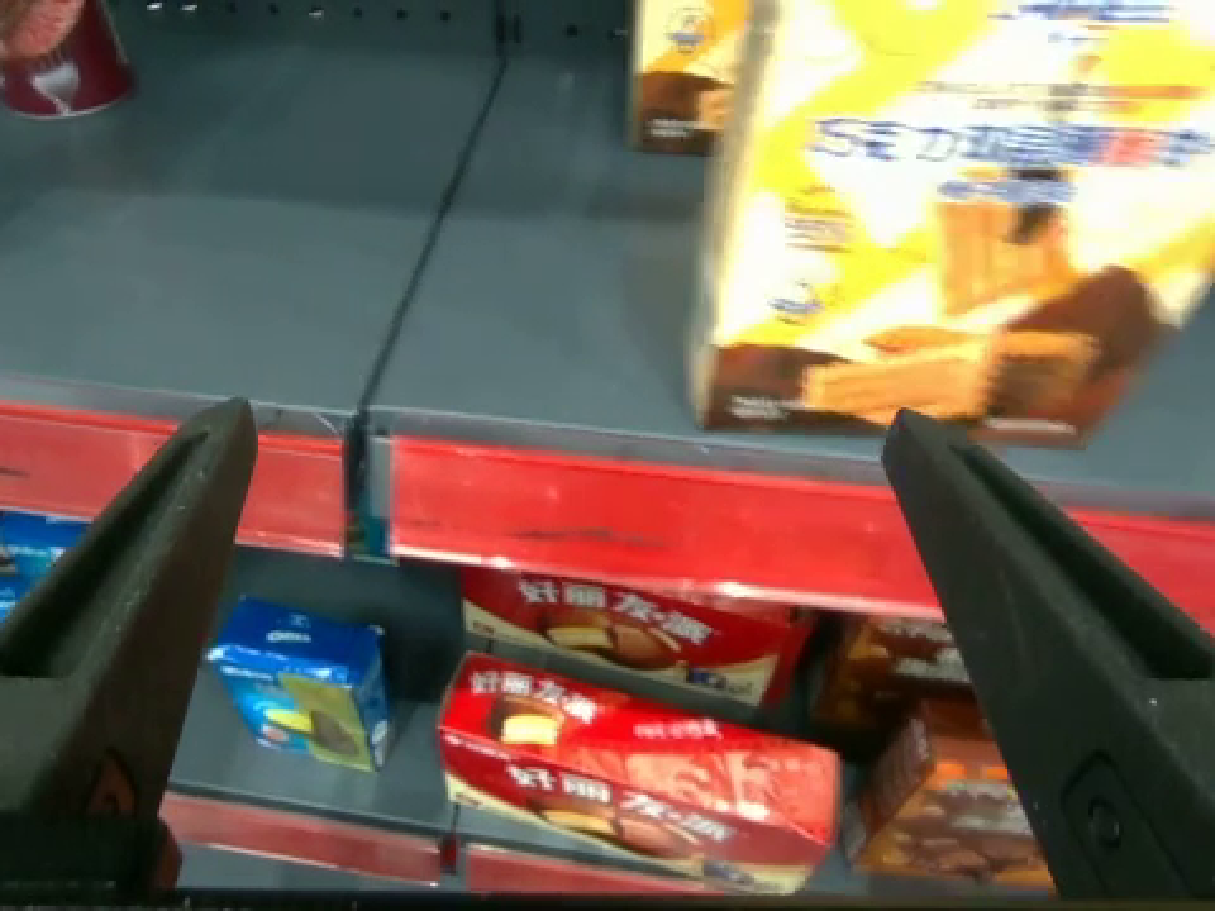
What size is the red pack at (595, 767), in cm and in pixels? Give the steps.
Real size ≈ 24.1 cm
Edge pixels: (441, 725), (832, 833)
Apparent size = √((832 - 441)² + (833 - 725)²) = 406 px
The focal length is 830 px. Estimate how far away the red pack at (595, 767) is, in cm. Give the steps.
Depth = focal length × real size / apparent size = 830 × 24.1 / 406 = 49.3 cm
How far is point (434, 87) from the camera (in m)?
0.42
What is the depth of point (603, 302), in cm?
30.8
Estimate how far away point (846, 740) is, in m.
0.63
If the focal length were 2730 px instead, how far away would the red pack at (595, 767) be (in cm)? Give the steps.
Depth = focal length × real size / apparent size = 2730 × 24.1 / 406 = 162.1 cm
